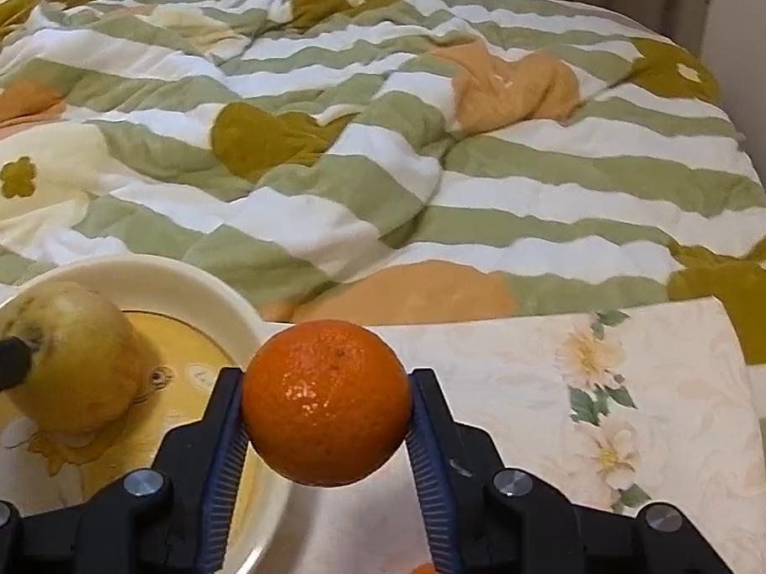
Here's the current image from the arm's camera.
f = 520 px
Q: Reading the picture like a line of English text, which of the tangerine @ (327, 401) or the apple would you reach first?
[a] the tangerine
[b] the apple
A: [b] the apple
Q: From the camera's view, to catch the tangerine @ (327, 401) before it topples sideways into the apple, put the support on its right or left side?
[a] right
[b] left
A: [b] left
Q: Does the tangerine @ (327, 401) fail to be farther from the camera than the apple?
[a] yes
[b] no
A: [a] yes
